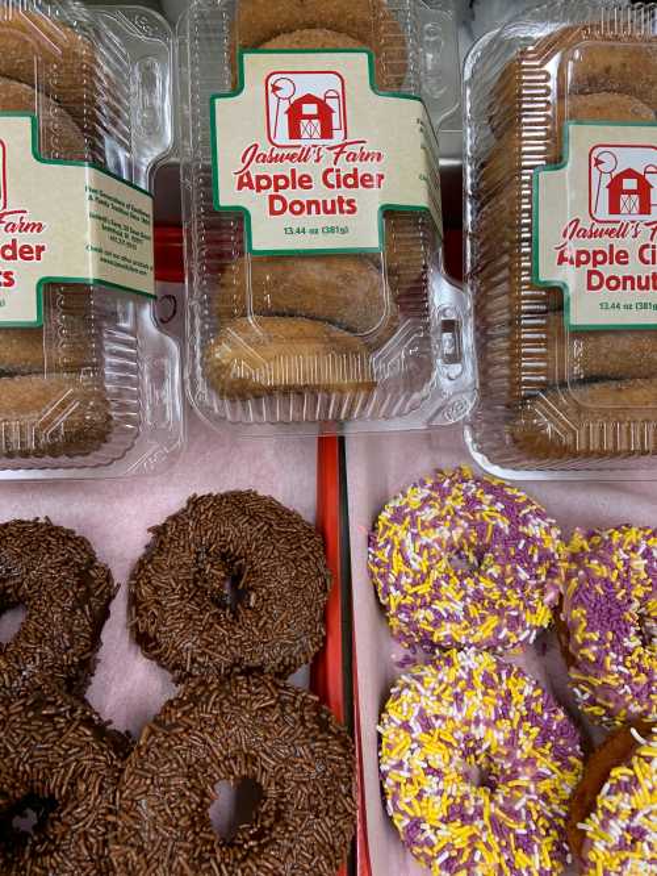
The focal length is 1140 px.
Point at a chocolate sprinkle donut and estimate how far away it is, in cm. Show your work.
Pixel: (235, 754)
Opposite edges: (117, 812), (351, 756)
Size in the image = sqrt((351 - 117)**2 + (812 - 756)**2) = 241 px
Physical size ~ 9.6 cm
Depth = focal length * physical size / size in the image = 1140 * 9.6 / 241 = 45.4 cm
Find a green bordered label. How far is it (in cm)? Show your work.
Pixel: (318, 153)
Opposite edges: (210, 124), (439, 187)
Size in the image = sqrt((439 - 210)**2 + (187 - 124)**2) = 238 px
Physical size ~ 9.5 cm
Depth = focal length * physical size / size in the image = 1140 * 9.5 / 238 = 45.5 cm
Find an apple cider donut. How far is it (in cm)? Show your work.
Pixel: (285, 358)
Opposite edges: (205, 357), (371, 359)
Size in the image = sqrt((371 - 205)**2 + (359 - 357)**2) = 166 px
Physical size ~ 6.6 cm
Depth = focal length * physical size / size in the image = 1140 * 6.6 / 166 = 45.3 cm
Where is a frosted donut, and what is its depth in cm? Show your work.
Pixel: (477, 767)
Opposite edges: (438, 659), (522, 875)
Size in the image = sqrt((522 - 438)**2 + (875 - 659)**2) = 232 px
Physical size ~ 9.7 cm
Depth = focal length * physical size / size in the image = 1140 * 9.7 / 232 = 47.7 cm
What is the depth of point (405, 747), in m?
0.471
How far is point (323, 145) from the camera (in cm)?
45.5
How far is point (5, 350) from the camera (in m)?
0.447
